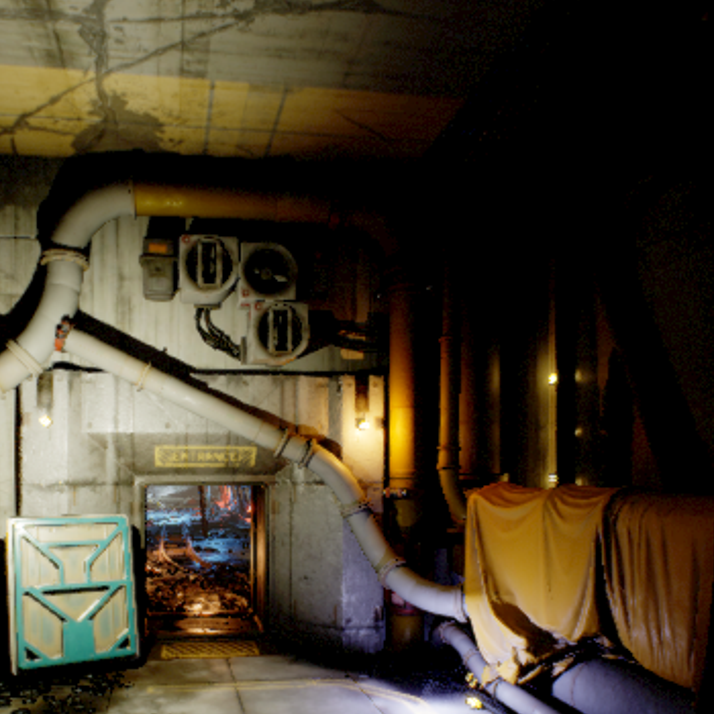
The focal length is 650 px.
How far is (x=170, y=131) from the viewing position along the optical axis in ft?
29.6

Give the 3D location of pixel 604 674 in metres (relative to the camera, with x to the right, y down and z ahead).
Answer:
(2.37, 3.07, 6.29)

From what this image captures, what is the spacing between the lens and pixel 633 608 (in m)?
5.98

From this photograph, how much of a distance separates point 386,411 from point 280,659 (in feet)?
13.3

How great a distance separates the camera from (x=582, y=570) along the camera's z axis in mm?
6570

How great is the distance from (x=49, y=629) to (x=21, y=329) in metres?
4.24

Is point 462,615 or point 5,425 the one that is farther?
point 5,425

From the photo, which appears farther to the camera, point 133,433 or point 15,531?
point 133,433

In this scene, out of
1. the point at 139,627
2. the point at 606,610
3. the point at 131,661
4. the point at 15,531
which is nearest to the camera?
the point at 606,610

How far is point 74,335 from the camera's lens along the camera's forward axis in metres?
8.55

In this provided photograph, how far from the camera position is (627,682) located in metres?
6.03

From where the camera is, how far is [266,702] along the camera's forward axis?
6.82 meters

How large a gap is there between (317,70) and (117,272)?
3814 millimetres

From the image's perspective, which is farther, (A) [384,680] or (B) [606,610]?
(A) [384,680]

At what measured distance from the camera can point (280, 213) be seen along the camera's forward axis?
31.8 feet

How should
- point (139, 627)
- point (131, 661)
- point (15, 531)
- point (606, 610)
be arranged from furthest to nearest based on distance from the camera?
1. point (139, 627)
2. point (131, 661)
3. point (15, 531)
4. point (606, 610)

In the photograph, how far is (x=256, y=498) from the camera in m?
11.2

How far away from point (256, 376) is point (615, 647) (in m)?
5.60

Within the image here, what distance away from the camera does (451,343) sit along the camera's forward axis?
9370mm

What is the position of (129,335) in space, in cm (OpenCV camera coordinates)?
(-332, -31, 933)

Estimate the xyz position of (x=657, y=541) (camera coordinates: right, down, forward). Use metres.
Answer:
(2.48, 1.58, 5.73)

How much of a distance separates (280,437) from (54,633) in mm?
3957

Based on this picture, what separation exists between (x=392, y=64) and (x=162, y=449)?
5.57 meters
